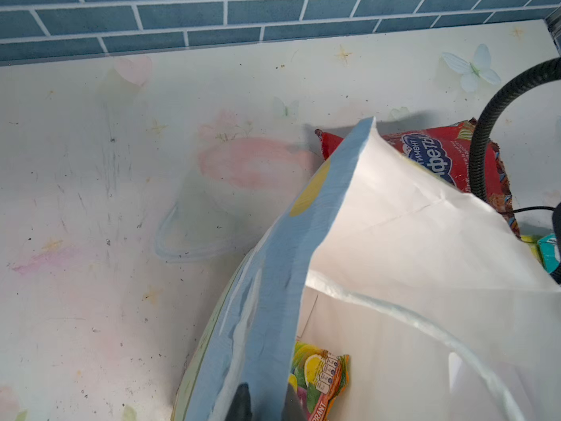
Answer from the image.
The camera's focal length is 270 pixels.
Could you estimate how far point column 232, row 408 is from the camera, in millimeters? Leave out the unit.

74

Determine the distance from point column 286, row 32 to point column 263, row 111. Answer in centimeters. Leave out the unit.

14.3

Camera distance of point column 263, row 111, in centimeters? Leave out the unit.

42.2

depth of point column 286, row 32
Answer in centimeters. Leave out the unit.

46.5

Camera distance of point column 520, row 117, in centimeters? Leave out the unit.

53.0

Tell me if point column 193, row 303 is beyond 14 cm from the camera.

yep

